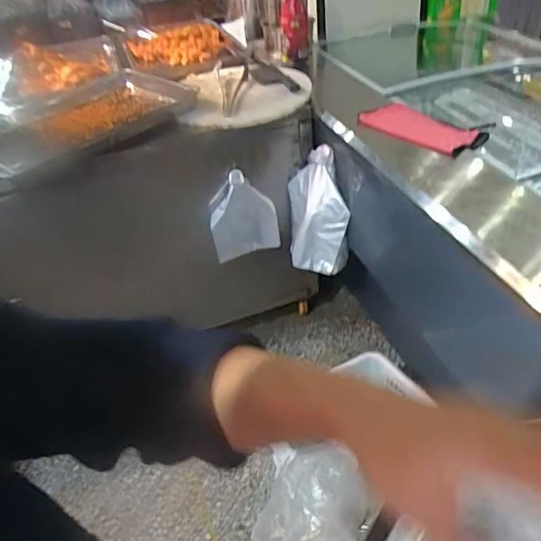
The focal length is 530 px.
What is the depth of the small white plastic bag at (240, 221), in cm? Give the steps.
Edges: (230, 170), (252, 252)
Physical size: about 25.1 cm
Apparent size = sqrt((252 - 230)^2 + (252 - 170)^2) = 85 px
Depth = focal length * physical size / apparent size = 530 * 25.1 / 85 = 156.5 cm
